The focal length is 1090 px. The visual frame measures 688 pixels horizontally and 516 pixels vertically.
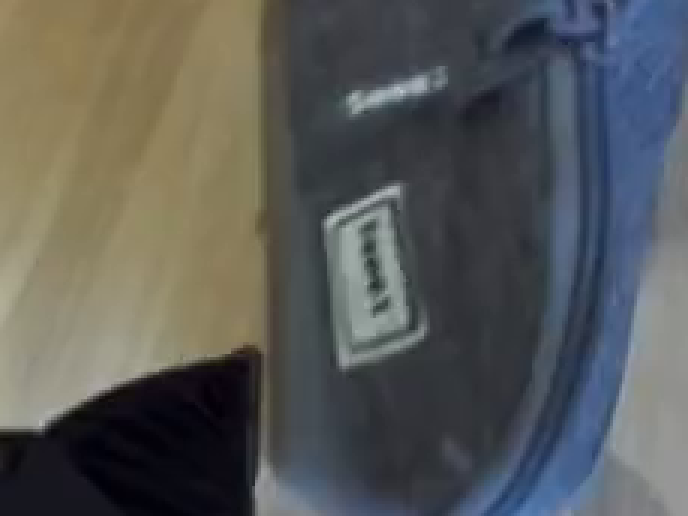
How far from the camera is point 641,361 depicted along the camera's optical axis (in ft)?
0.956

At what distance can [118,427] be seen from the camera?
0.161 m

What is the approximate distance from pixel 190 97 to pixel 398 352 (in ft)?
0.359

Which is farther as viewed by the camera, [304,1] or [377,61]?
[304,1]

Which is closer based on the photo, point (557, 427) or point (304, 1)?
point (557, 427)

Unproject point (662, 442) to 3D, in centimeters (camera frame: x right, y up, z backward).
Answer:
(8.1, -4.7, -28.4)

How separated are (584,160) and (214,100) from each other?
12.7cm

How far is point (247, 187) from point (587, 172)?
4.46 inches

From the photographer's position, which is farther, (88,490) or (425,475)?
(425,475)

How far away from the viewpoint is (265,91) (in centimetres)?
29.6

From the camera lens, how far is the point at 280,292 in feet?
0.828

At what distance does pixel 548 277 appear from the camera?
7.46 inches

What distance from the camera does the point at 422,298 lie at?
0.694ft

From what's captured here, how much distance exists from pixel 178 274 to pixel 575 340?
0.113 m

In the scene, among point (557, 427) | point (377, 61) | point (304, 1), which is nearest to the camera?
point (557, 427)

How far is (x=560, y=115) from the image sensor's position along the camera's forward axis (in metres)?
0.195

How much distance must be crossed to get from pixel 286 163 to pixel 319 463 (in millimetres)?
71

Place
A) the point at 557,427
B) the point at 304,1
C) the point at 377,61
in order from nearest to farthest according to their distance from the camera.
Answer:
the point at 557,427 < the point at 377,61 < the point at 304,1

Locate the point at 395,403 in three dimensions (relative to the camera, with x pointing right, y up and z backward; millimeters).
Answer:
(10, -29, -216)

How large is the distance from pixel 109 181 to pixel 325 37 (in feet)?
0.224

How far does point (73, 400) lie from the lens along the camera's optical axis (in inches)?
9.86

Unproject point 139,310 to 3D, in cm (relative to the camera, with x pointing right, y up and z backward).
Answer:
(-5.0, -1.3, -26.3)

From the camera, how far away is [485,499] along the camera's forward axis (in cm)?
20.5
